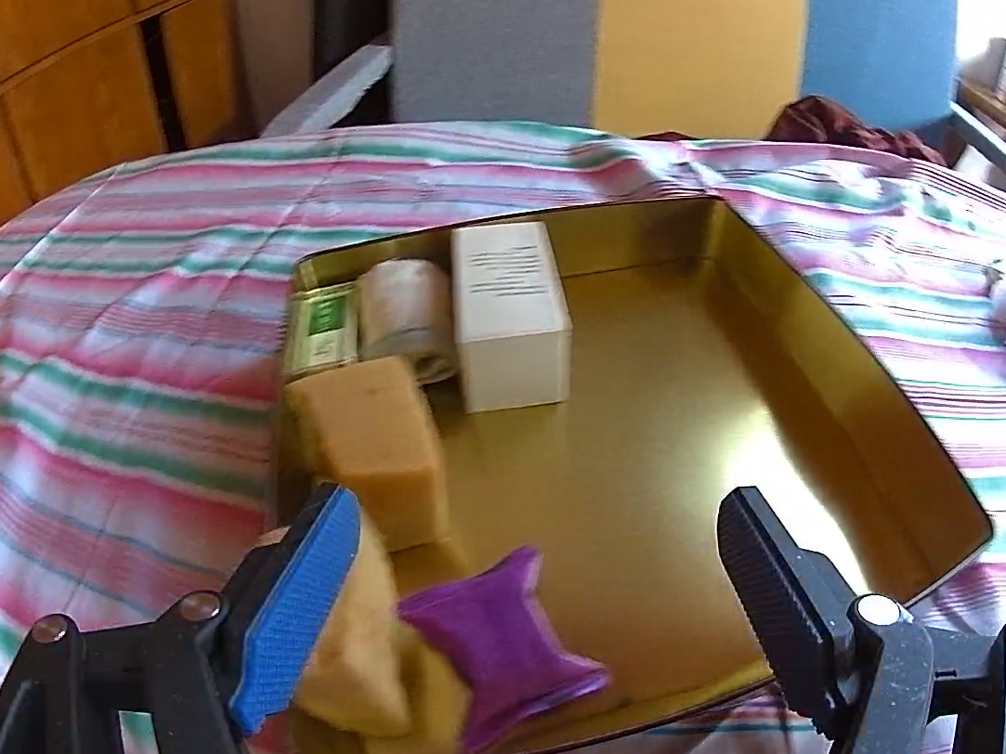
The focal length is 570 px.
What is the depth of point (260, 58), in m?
1.21
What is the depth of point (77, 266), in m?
0.41
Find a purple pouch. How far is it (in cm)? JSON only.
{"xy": [503, 633], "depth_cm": 17.2}
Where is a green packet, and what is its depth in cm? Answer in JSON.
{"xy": [324, 327], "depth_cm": 29.7}
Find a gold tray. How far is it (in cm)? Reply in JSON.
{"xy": [847, 336], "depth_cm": 26.5}
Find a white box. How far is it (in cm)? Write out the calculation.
Position in the image: (512, 311)
Opposite edges: (454, 322), (568, 308)
Size in the image = sqrt((568 - 454)^2 + (322 - 308)^2) = 115 px
Physical size: about 5.5 cm
Depth = focal length * physical size / size in the image = 570 * 5.5 / 115 = 27.3 cm
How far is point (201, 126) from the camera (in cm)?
103.5
